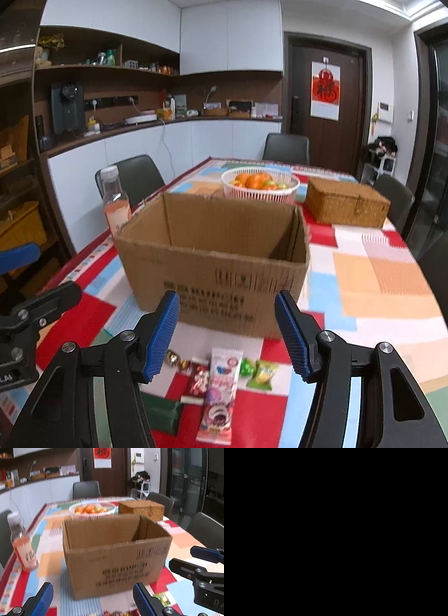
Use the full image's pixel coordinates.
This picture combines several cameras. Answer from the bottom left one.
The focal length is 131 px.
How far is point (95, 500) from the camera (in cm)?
112.0
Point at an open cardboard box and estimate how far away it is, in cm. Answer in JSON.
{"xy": [116, 554], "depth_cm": 23.8}
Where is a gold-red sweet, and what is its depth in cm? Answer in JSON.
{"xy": [117, 615], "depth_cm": 25.2}
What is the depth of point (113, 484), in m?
2.340
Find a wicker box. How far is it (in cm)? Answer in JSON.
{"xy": [141, 508], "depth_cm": 61.7}
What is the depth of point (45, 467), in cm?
178.3
